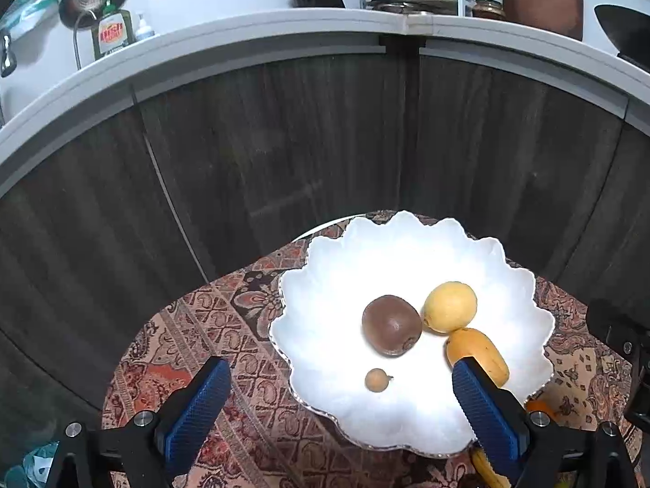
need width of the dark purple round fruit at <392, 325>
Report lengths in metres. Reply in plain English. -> For the dark purple round fruit at <392, 325>, the width is 0.061 m.
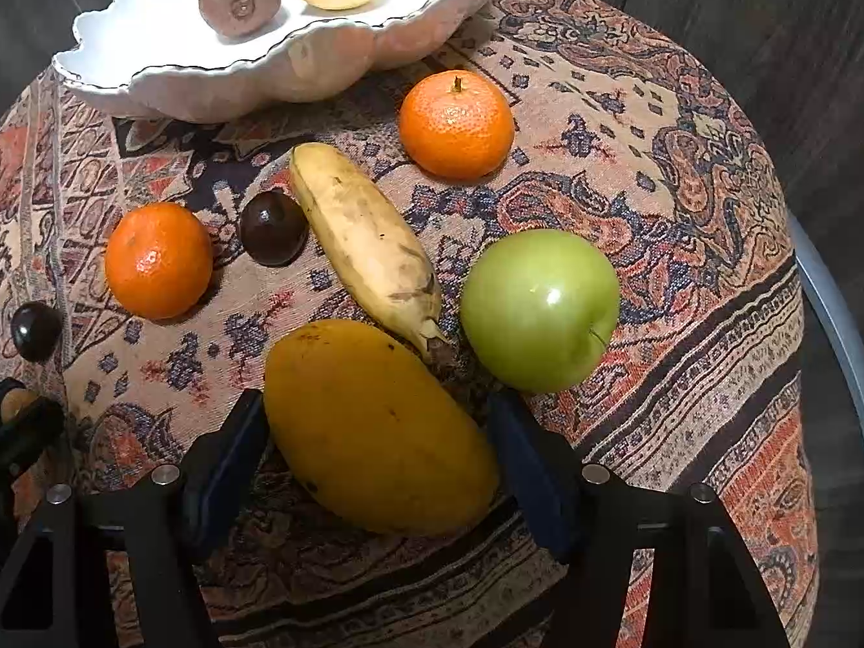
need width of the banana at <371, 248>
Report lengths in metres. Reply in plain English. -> For the banana at <371, 248>, the width is 0.028 m.
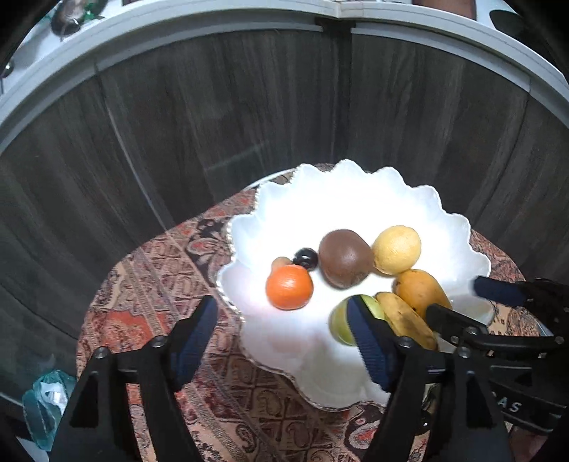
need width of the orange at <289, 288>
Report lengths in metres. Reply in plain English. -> For the orange at <289, 288>, the width is 0.044 m.
